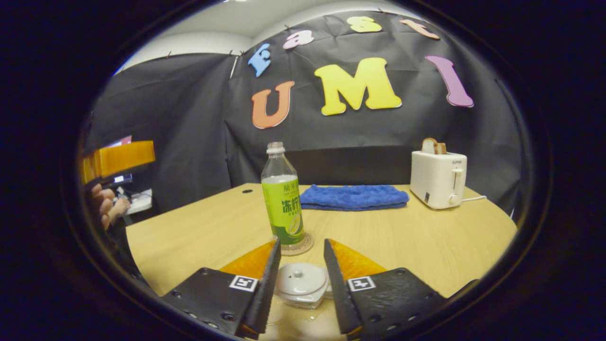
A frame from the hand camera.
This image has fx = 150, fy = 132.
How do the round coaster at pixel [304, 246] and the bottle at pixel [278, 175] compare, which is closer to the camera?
The bottle.
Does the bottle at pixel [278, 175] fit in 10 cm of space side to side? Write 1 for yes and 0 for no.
1
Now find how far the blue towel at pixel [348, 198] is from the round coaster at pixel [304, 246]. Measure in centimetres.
Just about 24.4 cm.
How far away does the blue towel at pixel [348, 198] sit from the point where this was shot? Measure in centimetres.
It's roughly 44.1 cm from the lens.
